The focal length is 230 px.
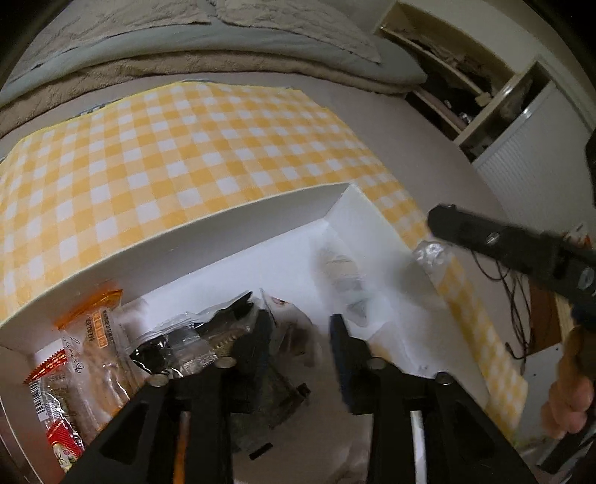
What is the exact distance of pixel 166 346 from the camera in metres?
0.089

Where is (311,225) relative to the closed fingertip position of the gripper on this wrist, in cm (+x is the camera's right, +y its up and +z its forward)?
(1.0, 5.7, 4.2)

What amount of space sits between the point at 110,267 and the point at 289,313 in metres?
0.102

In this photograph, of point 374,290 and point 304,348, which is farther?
point 374,290

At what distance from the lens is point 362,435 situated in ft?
0.358

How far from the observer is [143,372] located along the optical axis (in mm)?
80

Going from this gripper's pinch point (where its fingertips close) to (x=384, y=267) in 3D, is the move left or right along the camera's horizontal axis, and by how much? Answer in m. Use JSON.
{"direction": "right", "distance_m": 0.063}

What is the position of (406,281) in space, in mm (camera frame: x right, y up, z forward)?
(80, -19, 160)

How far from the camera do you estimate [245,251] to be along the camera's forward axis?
0.149 meters

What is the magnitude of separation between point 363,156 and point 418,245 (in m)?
0.113

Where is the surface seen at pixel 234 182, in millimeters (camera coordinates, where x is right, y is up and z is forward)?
(-40, 46, 138)

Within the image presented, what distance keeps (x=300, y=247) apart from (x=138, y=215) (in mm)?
106

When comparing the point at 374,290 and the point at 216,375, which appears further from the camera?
the point at 374,290

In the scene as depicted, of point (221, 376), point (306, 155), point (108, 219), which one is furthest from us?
point (306, 155)

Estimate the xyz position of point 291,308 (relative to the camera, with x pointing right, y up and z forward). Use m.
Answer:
(-0.005, -0.032, 0.139)

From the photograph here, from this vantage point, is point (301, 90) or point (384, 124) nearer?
point (301, 90)

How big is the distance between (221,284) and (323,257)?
7.2cm

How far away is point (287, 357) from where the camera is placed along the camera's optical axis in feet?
0.405

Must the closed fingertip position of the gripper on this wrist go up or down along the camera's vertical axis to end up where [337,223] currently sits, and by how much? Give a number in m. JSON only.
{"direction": "up", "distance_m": 0.060}

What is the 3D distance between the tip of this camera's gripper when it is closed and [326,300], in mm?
26

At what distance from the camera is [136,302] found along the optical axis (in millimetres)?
111

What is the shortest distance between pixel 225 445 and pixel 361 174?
22.2 centimetres

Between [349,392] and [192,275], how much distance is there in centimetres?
10.8

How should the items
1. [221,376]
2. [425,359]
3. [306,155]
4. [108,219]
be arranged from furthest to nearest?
[306,155] → [425,359] → [108,219] → [221,376]

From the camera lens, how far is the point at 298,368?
123 millimetres

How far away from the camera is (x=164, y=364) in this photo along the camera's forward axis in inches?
3.33

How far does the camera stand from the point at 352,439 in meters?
0.105
